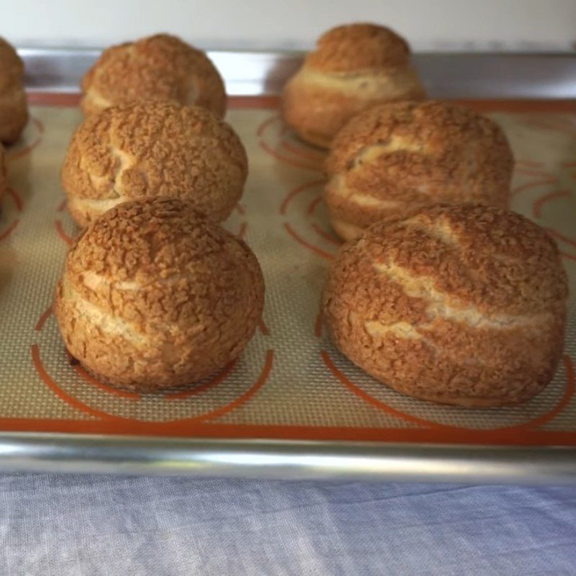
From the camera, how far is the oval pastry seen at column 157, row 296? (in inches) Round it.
13 in

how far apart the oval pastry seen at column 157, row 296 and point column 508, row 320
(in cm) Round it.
10 cm

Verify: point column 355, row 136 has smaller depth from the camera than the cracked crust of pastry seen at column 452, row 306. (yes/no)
no

